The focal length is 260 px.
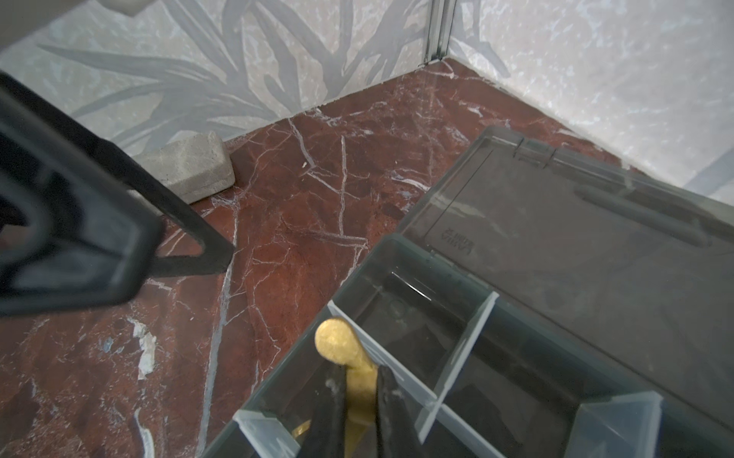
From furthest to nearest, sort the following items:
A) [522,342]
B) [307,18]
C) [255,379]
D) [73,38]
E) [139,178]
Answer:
[307,18]
[73,38]
[255,379]
[522,342]
[139,178]

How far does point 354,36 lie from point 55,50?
0.363 meters

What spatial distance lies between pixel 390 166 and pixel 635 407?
24.1 cm

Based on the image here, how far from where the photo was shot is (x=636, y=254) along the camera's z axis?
210mm

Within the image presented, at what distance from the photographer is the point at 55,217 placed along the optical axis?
0.040m

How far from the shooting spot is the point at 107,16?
0.283m

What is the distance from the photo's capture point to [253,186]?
0.289 metres

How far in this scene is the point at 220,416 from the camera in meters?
0.173

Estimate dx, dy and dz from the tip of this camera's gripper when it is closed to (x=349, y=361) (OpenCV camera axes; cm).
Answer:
(-0.2, -0.8, -0.4)

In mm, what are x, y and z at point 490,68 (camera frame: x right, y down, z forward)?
(208, -238, 403)

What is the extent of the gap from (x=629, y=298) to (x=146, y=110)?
553 mm

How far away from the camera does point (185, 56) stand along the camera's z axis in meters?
0.333

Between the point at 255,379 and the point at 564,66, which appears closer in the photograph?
the point at 255,379

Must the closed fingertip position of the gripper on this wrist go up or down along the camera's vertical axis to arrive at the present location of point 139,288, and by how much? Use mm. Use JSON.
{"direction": "up", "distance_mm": 41}

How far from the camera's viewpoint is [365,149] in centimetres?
30.9

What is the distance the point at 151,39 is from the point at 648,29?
1.733 ft

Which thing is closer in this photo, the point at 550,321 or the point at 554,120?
the point at 550,321

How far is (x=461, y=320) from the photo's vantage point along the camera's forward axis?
0.188m

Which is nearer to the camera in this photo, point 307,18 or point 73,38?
point 73,38

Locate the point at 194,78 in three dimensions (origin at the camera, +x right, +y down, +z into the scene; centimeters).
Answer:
(-22.2, -19.6, 35.2)

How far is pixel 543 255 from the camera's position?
216 millimetres

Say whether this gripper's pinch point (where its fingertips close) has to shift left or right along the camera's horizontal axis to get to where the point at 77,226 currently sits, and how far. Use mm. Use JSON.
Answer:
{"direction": "left", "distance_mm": 44}

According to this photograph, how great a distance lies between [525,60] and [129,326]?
0.529 metres

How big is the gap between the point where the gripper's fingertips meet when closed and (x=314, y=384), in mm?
95

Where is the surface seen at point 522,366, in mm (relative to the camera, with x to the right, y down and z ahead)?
(110, 84, 172)

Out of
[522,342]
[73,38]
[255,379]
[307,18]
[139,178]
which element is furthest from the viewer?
[307,18]

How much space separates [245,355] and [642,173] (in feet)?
1.302
